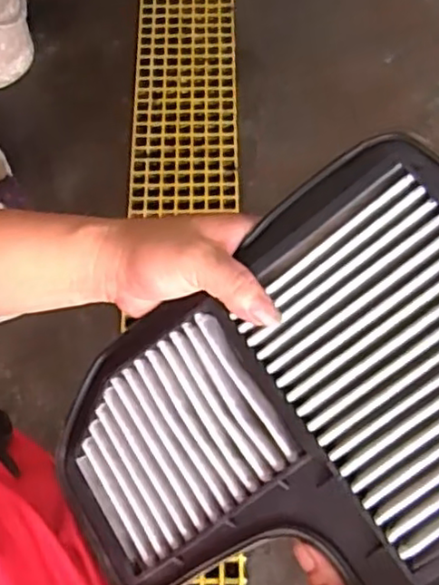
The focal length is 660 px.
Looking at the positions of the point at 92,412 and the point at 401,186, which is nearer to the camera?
the point at 401,186

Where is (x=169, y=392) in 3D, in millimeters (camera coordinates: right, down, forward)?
(-31, 61, 416)

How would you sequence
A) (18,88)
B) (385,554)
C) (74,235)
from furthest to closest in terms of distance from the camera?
(18,88) → (74,235) → (385,554)

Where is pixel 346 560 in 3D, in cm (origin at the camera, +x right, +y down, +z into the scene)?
(7.0, 14.6, 37.9)

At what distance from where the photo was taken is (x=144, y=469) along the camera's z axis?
0.42m

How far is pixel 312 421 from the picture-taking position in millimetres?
385

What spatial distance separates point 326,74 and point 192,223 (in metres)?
1.67

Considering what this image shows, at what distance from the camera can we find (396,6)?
2.00m

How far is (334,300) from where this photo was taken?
1.280ft

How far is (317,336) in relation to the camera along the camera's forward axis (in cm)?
39.1

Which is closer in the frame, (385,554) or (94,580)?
(385,554)

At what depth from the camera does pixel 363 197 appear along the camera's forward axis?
0.39 meters

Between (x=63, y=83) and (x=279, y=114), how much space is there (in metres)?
0.62

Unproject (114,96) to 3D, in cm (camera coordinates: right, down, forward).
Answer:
(-28.9, -53.9, 179.0)

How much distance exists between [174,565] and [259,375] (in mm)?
122

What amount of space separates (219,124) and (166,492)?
1.51 metres

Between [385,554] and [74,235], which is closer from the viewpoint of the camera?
[385,554]

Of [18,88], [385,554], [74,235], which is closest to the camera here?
[385,554]

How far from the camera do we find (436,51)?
1927mm

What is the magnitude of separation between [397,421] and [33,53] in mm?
1766

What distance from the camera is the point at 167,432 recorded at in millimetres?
417

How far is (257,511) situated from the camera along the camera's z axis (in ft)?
1.31

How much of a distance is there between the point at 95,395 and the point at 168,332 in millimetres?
64
